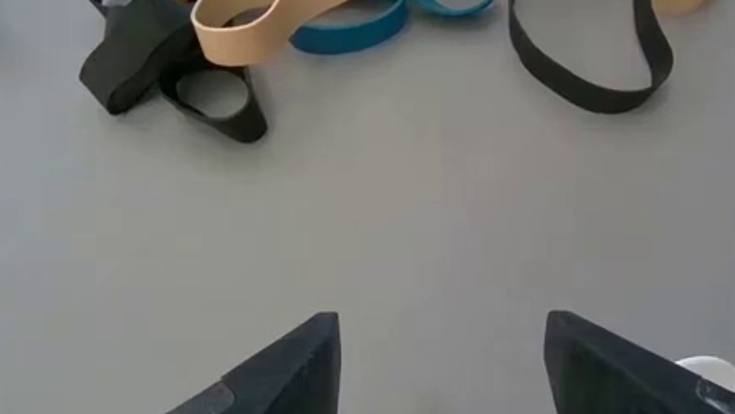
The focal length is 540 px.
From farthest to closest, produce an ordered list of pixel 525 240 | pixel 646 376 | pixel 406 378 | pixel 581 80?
pixel 581 80 → pixel 525 240 → pixel 406 378 → pixel 646 376

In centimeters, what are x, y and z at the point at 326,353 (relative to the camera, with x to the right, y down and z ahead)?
(-0.7, 2.5, 9.0)

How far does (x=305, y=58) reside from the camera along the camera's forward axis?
9.75 inches

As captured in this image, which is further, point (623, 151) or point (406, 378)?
point (623, 151)

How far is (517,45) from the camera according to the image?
239mm

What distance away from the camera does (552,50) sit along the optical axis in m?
0.241

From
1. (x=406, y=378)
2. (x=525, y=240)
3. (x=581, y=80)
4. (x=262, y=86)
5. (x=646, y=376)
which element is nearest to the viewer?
(x=646, y=376)

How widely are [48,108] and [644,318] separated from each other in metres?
0.258

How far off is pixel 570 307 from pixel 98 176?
0.192 metres

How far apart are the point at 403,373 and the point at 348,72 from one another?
13.4 cm

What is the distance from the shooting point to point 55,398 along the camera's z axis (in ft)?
0.597

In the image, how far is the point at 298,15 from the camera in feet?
0.744

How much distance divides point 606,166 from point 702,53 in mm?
78

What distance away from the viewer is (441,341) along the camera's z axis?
182 mm

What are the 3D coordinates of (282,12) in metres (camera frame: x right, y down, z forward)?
(-0.034, -0.077, 0.221)

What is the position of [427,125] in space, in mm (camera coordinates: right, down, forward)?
(25, -34, 226)

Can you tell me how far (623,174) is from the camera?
0.684 feet

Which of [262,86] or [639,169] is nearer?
[639,169]

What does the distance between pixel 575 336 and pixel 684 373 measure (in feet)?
0.062

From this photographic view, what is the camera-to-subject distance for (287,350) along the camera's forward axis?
0.085 m

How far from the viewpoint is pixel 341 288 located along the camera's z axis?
0.194 m

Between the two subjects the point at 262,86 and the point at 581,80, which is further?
the point at 262,86

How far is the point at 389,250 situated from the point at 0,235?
0.152 metres
